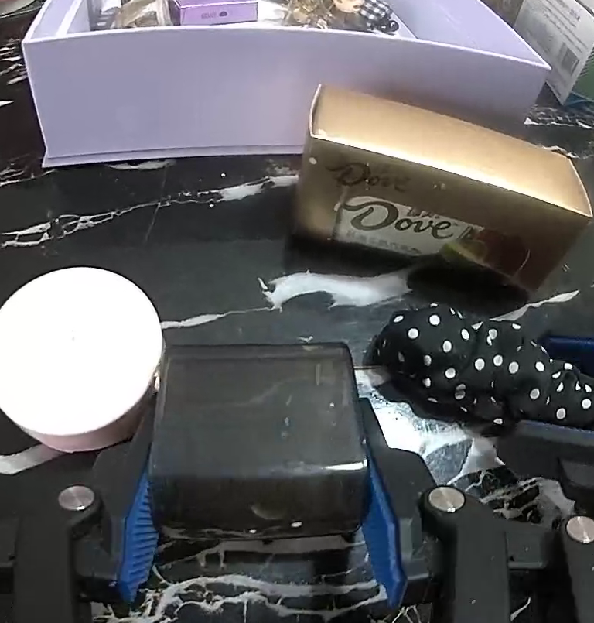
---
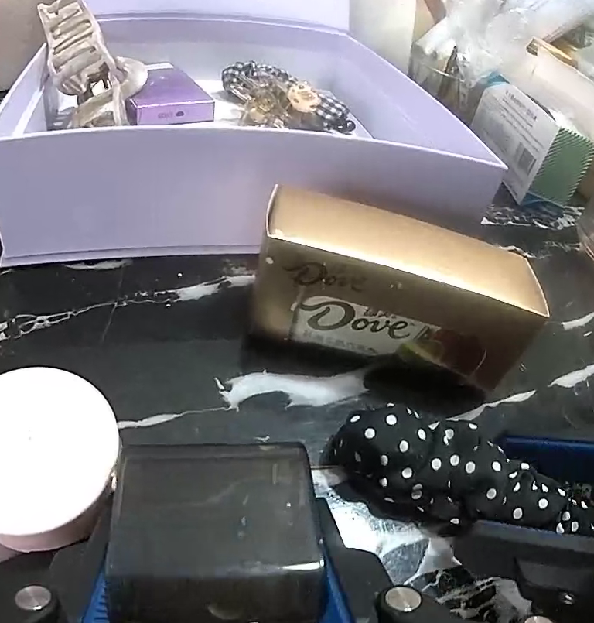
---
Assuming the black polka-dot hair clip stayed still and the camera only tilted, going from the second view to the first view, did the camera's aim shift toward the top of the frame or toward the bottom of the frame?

toward the bottom of the frame

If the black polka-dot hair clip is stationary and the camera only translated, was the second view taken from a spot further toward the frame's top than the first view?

yes

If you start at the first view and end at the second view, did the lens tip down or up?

up

